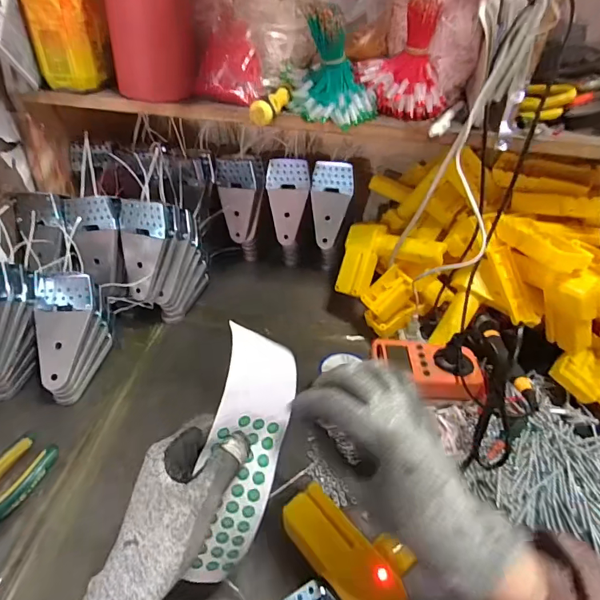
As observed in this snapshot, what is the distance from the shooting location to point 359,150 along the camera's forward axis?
76.6 centimetres

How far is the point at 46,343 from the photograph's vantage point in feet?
1.628

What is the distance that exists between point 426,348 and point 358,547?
0.253 metres

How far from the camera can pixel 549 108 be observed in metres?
0.516

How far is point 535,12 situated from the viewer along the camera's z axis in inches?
15.57

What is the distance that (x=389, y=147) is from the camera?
2.463ft

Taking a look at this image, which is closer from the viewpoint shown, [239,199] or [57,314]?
[57,314]

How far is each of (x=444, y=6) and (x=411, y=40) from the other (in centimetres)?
5.1

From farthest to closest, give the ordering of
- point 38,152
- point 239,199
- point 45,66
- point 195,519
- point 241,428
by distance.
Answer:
point 239,199
point 38,152
point 45,66
point 241,428
point 195,519

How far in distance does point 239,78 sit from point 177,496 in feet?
1.447

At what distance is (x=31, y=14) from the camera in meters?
0.434

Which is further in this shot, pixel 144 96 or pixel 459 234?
pixel 459 234

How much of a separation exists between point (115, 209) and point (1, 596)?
0.423 m

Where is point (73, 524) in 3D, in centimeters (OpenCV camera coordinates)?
(-22.8, 22.4, 43.2)

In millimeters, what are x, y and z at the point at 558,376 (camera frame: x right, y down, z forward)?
(318, 93, 558)

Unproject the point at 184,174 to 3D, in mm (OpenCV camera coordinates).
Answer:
(-175, -190, 623)

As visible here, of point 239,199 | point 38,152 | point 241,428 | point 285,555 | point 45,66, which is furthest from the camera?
point 239,199

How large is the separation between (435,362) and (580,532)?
21.2cm

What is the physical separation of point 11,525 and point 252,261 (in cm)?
51.0

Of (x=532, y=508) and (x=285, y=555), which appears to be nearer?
(x=285, y=555)

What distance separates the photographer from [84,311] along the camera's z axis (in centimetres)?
50.9

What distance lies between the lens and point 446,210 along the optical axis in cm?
62.4

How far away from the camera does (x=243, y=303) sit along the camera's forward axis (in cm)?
71.8
